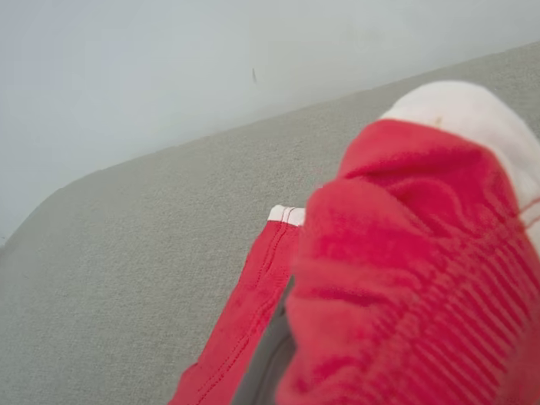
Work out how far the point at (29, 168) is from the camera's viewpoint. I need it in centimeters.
86.3
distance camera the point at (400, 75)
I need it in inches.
18.5
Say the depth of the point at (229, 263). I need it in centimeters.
29.9
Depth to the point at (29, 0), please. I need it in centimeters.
59.3
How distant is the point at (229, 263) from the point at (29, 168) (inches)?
28.5
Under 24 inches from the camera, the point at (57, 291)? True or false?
true
